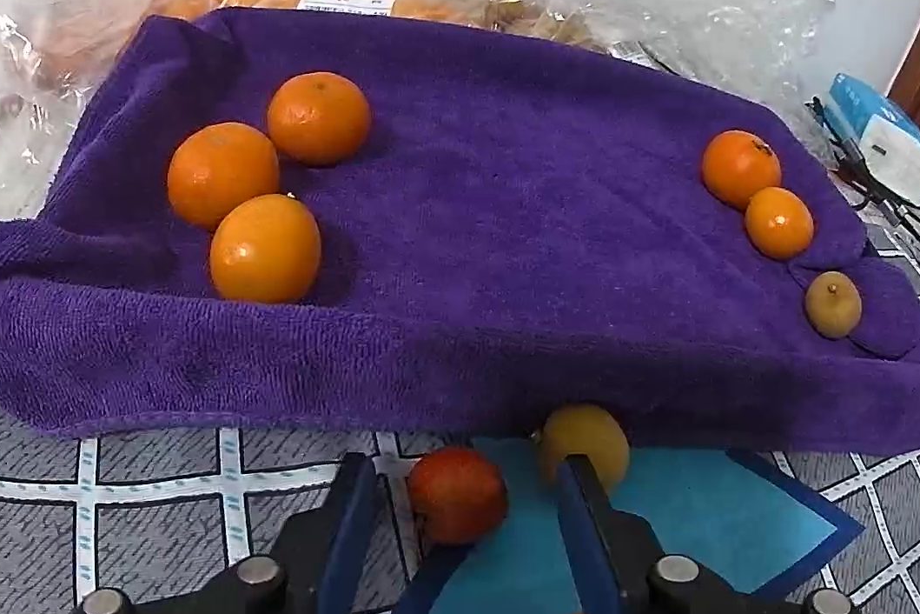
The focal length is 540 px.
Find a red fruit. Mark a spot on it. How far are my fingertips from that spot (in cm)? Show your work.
Where the fingertips would meet: at (464, 470), depth ≈ 13.1 cm
Red fruit: at (459, 493), depth ≈ 11.4 cm
Forward = object depth - fingertip depth = 11.4 - 13.1 = -1.7 cm
Right of the fingertips ≈ -0.1 cm
Down from the fingertips ≈ 0.1 cm
Total distance = sqrt(forward^2 + right^2 + down^2) = sqrt((-1.7)^2 + (-0.1)^2 + 0.1^2) = 1.7 cm
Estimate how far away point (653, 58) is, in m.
0.29
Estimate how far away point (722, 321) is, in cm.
18.5
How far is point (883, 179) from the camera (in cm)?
35.4
